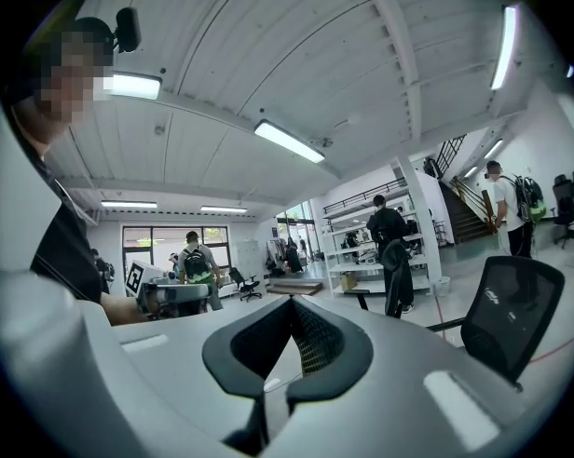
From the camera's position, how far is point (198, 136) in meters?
1.541

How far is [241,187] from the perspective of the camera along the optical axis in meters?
3.285

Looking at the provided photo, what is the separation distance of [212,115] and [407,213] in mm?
3303

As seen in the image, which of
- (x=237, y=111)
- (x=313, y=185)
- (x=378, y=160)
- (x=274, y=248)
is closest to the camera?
(x=237, y=111)

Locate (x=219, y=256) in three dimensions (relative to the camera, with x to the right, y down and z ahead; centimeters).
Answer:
(-252.4, 102.9, 493.0)

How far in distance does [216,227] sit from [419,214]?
6003mm

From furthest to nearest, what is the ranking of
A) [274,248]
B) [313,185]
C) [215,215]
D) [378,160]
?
[274,248], [215,215], [313,185], [378,160]

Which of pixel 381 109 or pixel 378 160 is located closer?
pixel 381 109

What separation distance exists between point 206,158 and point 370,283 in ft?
13.180

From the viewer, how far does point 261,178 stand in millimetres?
3033

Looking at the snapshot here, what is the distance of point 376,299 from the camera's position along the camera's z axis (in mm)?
2178

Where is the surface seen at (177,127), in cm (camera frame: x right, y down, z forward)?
(-140.3, -127.8, 128.7)

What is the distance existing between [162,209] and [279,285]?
4.430m

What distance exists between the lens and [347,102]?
137.4cm

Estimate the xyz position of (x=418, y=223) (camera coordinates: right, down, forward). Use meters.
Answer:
(2.549, -0.092, 2.105)

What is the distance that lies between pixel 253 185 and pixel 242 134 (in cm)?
160.8

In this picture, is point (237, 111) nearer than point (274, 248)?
Yes

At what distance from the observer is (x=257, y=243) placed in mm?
5335

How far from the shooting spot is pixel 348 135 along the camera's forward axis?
2010 millimetres

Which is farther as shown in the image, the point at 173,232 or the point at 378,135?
the point at 173,232

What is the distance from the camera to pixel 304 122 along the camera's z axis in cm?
168.6

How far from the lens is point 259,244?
19.450 feet

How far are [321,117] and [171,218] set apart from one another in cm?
485.6
